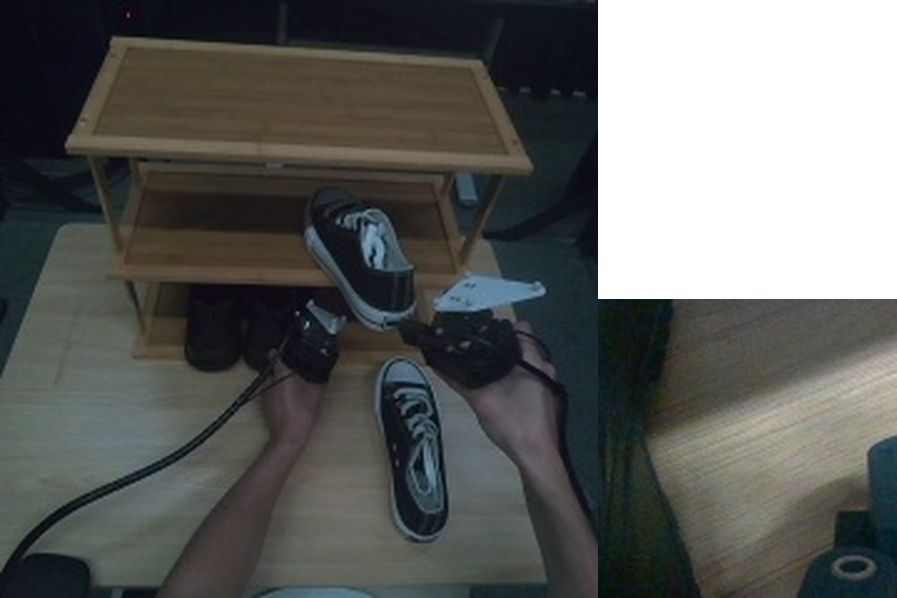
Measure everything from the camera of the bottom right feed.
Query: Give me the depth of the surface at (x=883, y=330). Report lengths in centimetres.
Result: Roughly 14 centimetres.
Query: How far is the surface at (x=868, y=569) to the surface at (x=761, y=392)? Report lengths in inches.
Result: I get 3 inches.
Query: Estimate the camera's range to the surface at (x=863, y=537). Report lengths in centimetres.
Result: Roughly 8 centimetres from the viewpoint.
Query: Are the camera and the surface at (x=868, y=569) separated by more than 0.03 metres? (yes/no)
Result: yes
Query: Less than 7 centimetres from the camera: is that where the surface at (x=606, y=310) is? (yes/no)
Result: no
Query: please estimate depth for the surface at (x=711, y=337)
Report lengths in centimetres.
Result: About 15 centimetres.
